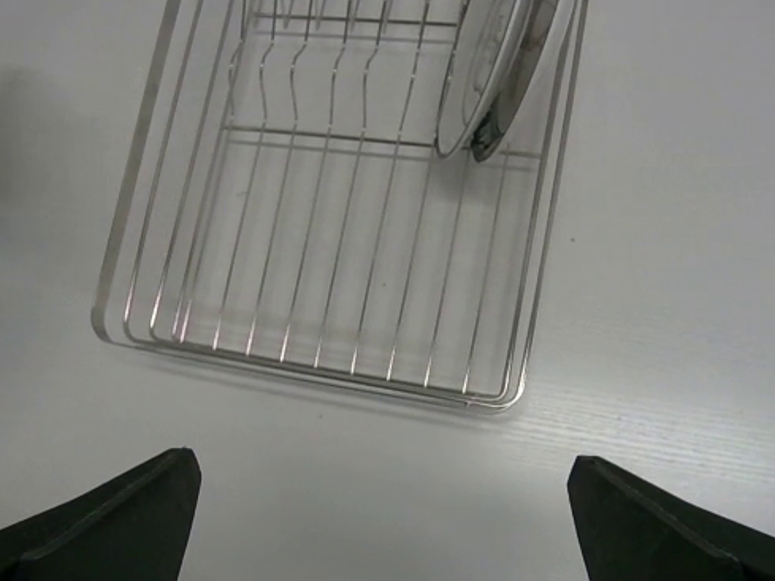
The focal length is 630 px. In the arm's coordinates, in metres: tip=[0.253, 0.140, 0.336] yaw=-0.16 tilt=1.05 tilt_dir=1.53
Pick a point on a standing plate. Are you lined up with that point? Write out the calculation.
Standing plate: pixel (506, 70)
Where the gripper would land if it went straight down: (479, 484)
Error right in the image ≈ 0.036 m
Error up in the image ≈ 0.245 m
Image right, in the arm's axes = (cos(yaw), sin(yaw)) = (cos(-0.16), sin(-0.16)) = (0.987, -0.159)
Image up, in the arm's axes = (-sin(yaw), cos(yaw)) = (0.159, 0.987)
Move = error right * image right + error up * image up = 0.036 * (0.987, -0.159) + 0.245 * (0.159, 0.987) = (0.074, 0.236) m
New position = tip + move = (0.253, 0.140) + (0.074, 0.236) = (0.327, 0.376) m
Distance to move = sqrt(0.074^2 + 0.236^2) = 0.247 m
Lined up (within 0.02 m)? 0.247 >= 0.02, so no
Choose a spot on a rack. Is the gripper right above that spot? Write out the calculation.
Rack: pixel (333, 193)
Where the gripper would land if it went straight down: (479, 484)
Error right in the image ≈ -0.114 m
Error up in the image ≈ 0.247 m
Image right, in the arm's axes = (cos(yaw), sin(yaw)) = (cos(-0.16), sin(-0.16)) = (0.987, -0.159)
Image up, in the arm's axes = (-sin(yaw), cos(yaw)) = (0.159, 0.987)
Move = error right * image right + error up * image up = -0.114 * (0.987, -0.159) + 0.247 * (0.159, 0.987) = (-0.073, 0.262) m
New position = tip + move = (0.253, 0.140) + (-0.073, 0.262) = (0.180, 0.402) m
Distance to move = sqrt((-0.073)^2 + 0.262^2) = 0.272 m
Lined up (within 0.02 m)? 0.272 >= 0.02, so no
